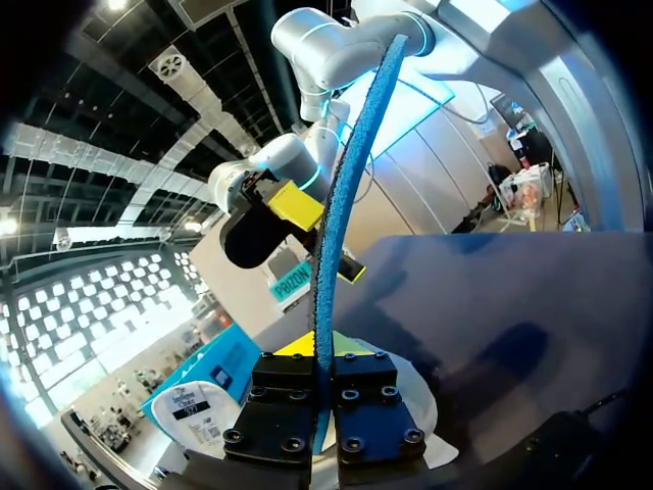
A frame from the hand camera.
<question>I'd like the distance from the camera to the spot at (x=266, y=68). Answer in metres. Just the number.</question>
<answer>3.30</answer>
<question>When you look at this photo, can you tell me which of the two, the blue underside near (x=337, y=235) or the spot at (x=231, y=311), is positioned farther away from the camera that took it?</question>
<answer>spot at (x=231, y=311)</answer>
<question>So how far away from us is the spot at (x=422, y=88) in this picture (metres)? Just the number.</question>
<answer>1.31</answer>
<question>From the camera's point of view, which is nearer: the spot at (x=202, y=85) or the spot at (x=433, y=243)?</question>
<answer>spot at (x=433, y=243)</answer>
<question>Depth of the spot at (x=266, y=83) from the viewer (metres)? Just the number.</question>
<answer>3.79</answer>
<question>What's the depth of the spot at (x=464, y=249) in this frame (metres)? Just the number.</question>
<answer>0.34</answer>
<question>what is distance between the blue underside near (x=337, y=235) and the spot at (x=464, y=249)
Answer in metres. Just the number.</question>
<answer>0.38</answer>
